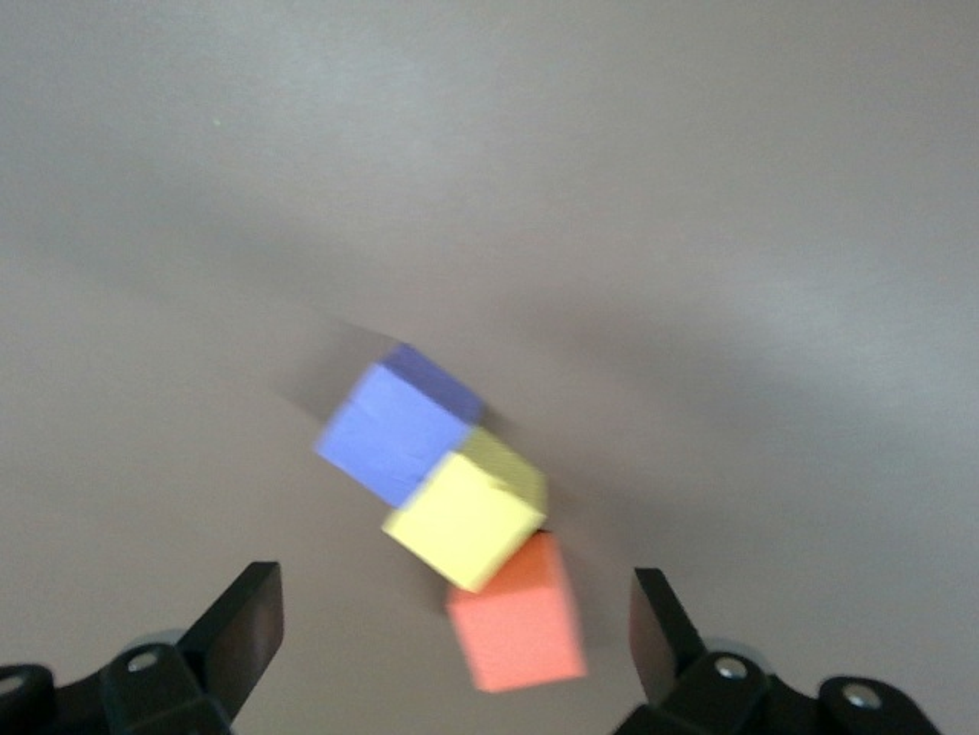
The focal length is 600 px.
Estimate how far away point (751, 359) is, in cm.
34.9
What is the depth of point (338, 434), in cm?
31.3
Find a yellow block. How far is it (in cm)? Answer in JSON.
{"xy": [481, 504], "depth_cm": 31.9}
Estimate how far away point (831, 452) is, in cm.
36.0
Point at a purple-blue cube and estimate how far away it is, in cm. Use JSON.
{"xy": [409, 412], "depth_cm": 30.9}
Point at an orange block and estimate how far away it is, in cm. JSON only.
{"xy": [517, 623], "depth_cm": 33.6}
